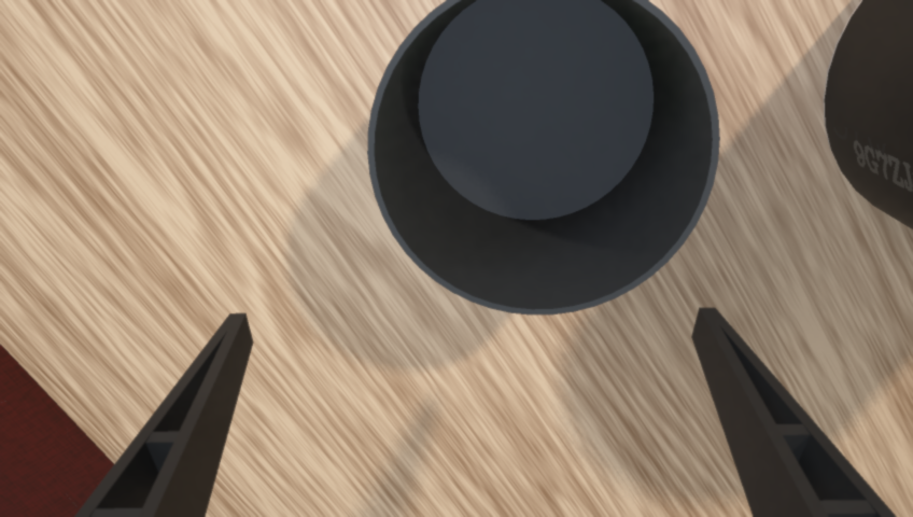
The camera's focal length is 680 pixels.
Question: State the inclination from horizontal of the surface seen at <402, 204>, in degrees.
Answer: 90 deg

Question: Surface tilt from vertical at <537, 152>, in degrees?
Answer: 90 deg

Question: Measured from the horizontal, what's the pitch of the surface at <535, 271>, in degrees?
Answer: 90 deg

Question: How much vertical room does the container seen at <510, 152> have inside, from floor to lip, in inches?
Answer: 2.2 inches

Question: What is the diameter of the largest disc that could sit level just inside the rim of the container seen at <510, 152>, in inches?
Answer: 2.4 inches

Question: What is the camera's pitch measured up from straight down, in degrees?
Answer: 22 deg

